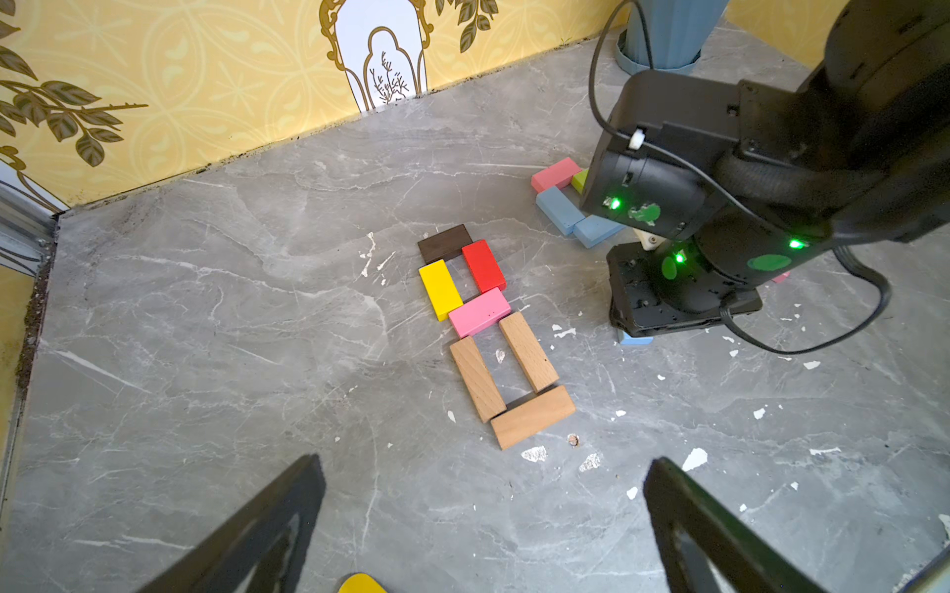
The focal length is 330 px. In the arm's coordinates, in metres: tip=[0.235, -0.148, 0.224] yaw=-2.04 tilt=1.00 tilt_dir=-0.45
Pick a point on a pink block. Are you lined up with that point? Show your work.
Pink block: pixel (478, 312)
Spot straight below the gripper: (485, 487)
Offset right in the picture: about -0.004 m
Offset up in the picture: about 0.147 m
Picture right, in the arm's axes = (cos(yaw), sin(yaw)) = (cos(-2.04), sin(-2.04)) = (-0.452, -0.892)
Picture up, in the arm's axes = (-sin(yaw), cos(yaw)) = (0.892, -0.452)
Move = offset right * picture right + offset up * picture up = -0.004 * (-0.452, -0.892) + 0.147 * (0.892, -0.452) = (0.133, -0.063) m
New position = tip + move = (0.235, -0.148) + (0.133, -0.063) = (0.368, -0.211) m
Distance to move = sqrt(0.133^2 + (-0.063)^2) = 0.147 m
Lined up (within 0.02 m)? 0.147 >= 0.02, so no
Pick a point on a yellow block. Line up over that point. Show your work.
Yellow block: pixel (441, 290)
Spot straight below the gripper: (485, 487)
Offset right in the picture: about -0.044 m
Offset up in the picture: about 0.174 m
Picture right, in the arm's axes = (cos(yaw), sin(yaw)) = (cos(-2.04), sin(-2.04)) = (-0.452, -0.892)
Picture up, in the arm's axes = (-sin(yaw), cos(yaw)) = (0.892, -0.452)
Move = offset right * picture right + offset up * picture up = -0.044 * (-0.452, -0.892) + 0.174 * (0.892, -0.452) = (0.175, -0.039) m
New position = tip + move = (0.235, -0.148) + (0.175, -0.039) = (0.410, -0.187) m
Distance to move = sqrt(0.175^2 + (-0.039)^2) = 0.179 m
Lined up before moving (within 0.02 m)? 0.179 >= 0.02, so no
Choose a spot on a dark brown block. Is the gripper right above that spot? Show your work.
Dark brown block: pixel (444, 243)
Spot straight below the gripper: (485, 487)
Offset right in the picture: about -0.045 m
Offset up in the picture: about 0.232 m
Picture right, in the arm's axes = (cos(yaw), sin(yaw)) = (cos(-2.04), sin(-2.04)) = (-0.452, -0.892)
Picture up, in the arm's axes = (-sin(yaw), cos(yaw)) = (0.892, -0.452)
Move = offset right * picture right + offset up * picture up = -0.045 * (-0.452, -0.892) + 0.232 * (0.892, -0.452) = (0.227, -0.065) m
New position = tip + move = (0.235, -0.148) + (0.227, -0.065) = (0.462, -0.213) m
Distance to move = sqrt(0.227^2 + (-0.065)^2) = 0.236 m
Lined up (within 0.02 m)? 0.236 >= 0.02, so no
